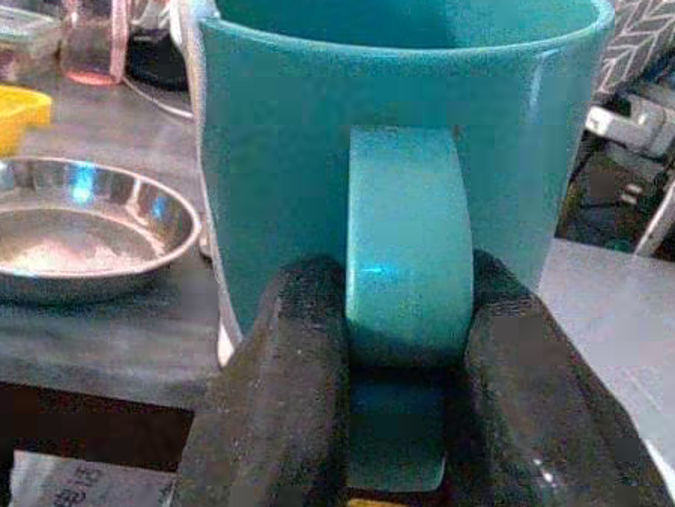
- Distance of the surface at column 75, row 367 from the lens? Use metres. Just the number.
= 0.286
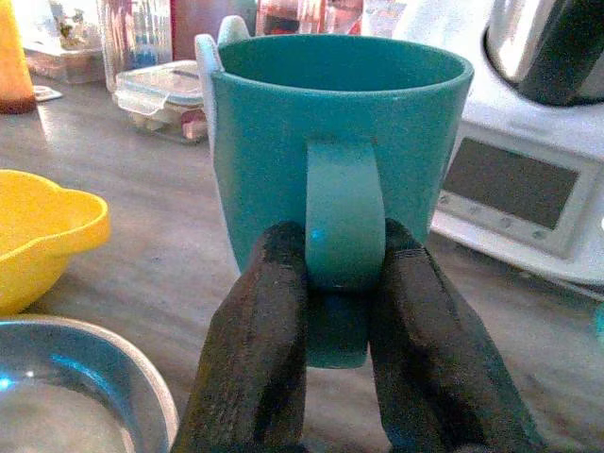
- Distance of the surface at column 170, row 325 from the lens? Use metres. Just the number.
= 0.219
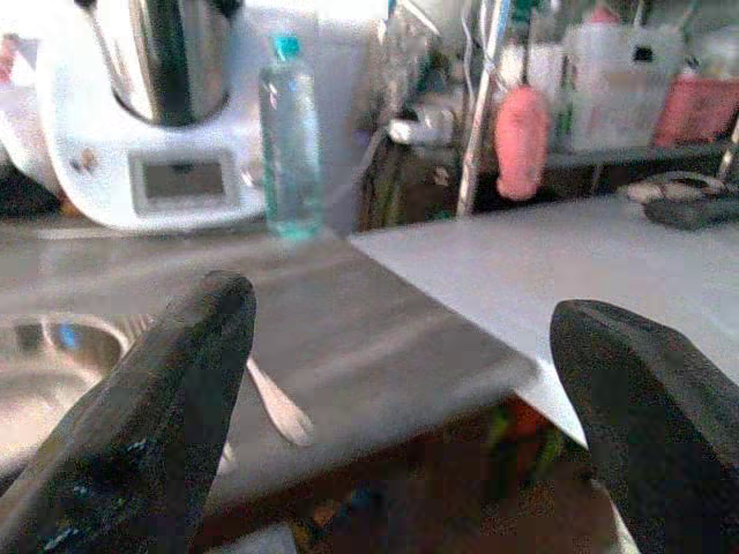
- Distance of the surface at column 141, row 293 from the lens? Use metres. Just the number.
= 0.435
